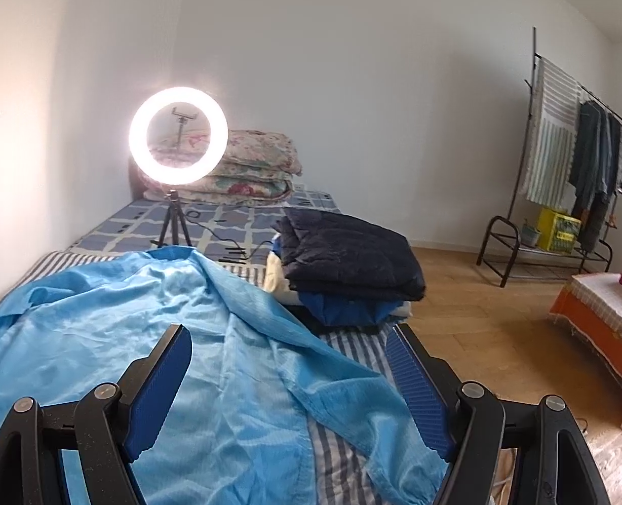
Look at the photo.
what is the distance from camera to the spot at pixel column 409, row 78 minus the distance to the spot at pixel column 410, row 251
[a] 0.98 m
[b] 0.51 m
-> a
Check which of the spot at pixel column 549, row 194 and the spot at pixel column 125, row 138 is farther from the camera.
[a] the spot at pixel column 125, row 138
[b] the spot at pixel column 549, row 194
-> b
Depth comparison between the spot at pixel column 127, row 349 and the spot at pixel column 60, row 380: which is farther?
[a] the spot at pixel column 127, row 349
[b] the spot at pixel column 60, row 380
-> a
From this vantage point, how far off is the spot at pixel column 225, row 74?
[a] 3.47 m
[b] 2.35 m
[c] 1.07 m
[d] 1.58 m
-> d
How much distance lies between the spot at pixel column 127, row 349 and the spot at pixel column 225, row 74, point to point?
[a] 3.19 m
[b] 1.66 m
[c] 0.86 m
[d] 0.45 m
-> b
